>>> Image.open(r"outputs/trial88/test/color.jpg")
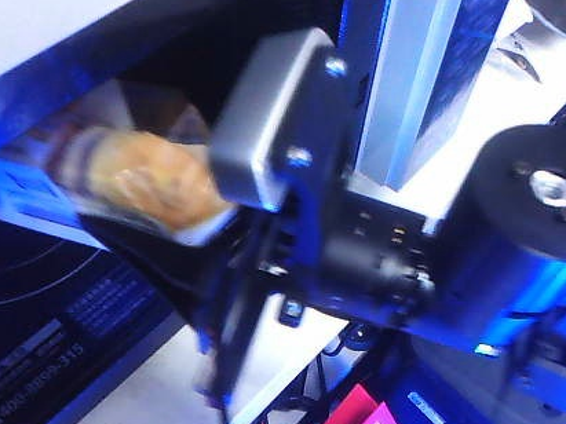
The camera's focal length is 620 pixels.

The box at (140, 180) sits 0.265 m from the camera.
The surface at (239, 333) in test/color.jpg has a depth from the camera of 0.261 m.
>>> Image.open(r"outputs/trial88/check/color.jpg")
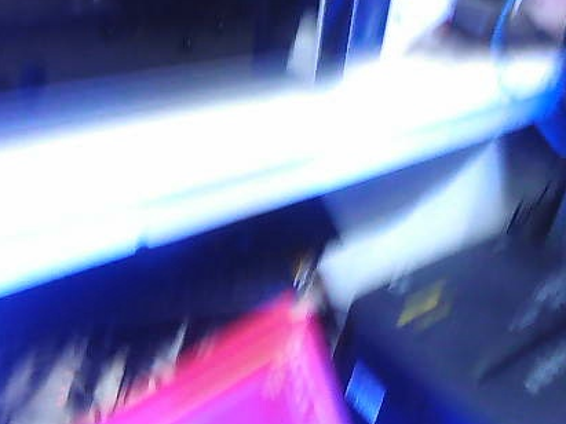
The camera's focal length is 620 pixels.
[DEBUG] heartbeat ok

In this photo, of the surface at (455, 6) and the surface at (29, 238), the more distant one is the surface at (455, 6).
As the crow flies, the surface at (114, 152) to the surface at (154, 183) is 0.048 m.
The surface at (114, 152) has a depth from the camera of 0.425 m.
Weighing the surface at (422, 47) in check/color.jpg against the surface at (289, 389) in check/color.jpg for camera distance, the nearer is the surface at (289, 389) in check/color.jpg.
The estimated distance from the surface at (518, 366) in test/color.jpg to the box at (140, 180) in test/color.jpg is 0.185 m.
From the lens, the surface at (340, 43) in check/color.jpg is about 0.552 m away.
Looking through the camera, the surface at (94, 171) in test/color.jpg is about 0.270 m away.
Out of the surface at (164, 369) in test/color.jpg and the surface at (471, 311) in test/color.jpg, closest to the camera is the surface at (471, 311) in test/color.jpg.
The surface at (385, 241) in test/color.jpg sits 0.270 m from the camera.
